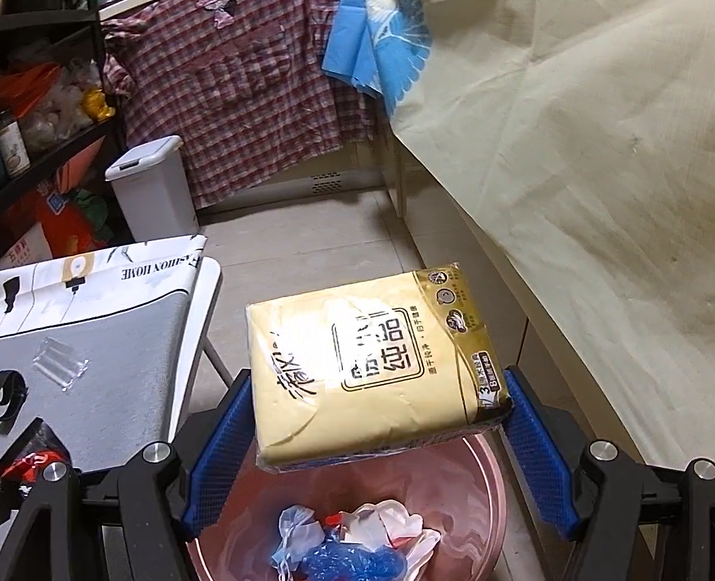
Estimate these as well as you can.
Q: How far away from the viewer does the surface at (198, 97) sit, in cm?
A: About 100.7 centimeters from the camera.
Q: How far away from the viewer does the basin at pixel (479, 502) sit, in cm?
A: About 26.8 centimeters from the camera.
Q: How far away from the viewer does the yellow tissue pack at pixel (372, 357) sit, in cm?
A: About 10.7 centimeters from the camera.
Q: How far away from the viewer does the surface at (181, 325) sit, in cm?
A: About 36.8 centimeters from the camera.
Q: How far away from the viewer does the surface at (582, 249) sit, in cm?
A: About 13.9 centimeters from the camera.
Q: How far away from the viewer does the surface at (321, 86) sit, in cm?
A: About 101.4 centimeters from the camera.
